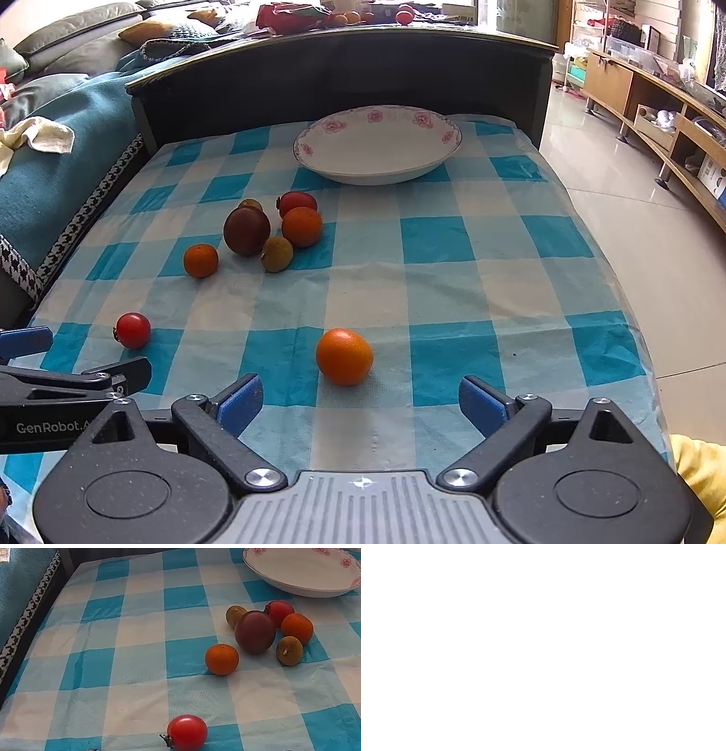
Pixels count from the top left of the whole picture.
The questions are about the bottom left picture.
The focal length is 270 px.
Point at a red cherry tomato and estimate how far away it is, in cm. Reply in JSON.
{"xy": [187, 733], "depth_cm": 18.4}
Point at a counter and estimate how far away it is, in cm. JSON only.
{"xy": [144, 641], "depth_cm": 28.3}
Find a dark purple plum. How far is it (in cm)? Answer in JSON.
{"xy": [255, 632], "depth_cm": 23.9}
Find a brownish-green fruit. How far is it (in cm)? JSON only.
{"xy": [289, 651], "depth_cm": 23.6}
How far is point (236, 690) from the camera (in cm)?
23.2
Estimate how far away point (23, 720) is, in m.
0.219
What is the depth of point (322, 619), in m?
0.282
